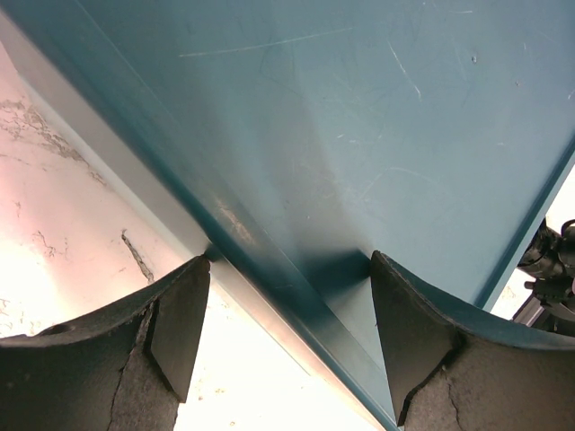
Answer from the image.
Find out if the spot at pixel 464,170 is farther than 30 cm from the camera
(yes/no) No
Distance of the spot at pixel 442,69 from the lens? Reply in plain English. Close to 17.1 cm.
From where this photo was taken, how far away is the spot at pixel 270,103? Reply in plain English. Its depth is about 12.0 cm.
Depth to the spot at pixel 480,83, please. Reply in plain English. The depth is 18.7 cm.
Which sits in front relative to the camera, the spot at pixel 465,39 or the spot at pixel 299,109? Reply in plain English. The spot at pixel 299,109, it seems.
what is distance of the spot at pixel 344,89 to the camera
Reply in plain English. About 13.7 cm.
How far is the spot at pixel 270,103 to the spot at pixel 465,39? Reply in plain English. Best guess: 12.4 cm.
What is the Euclidean distance between the spot at pixel 442,69 and the spot at pixel 344,89? Reply in plain English. About 6.7 cm, straight-line.
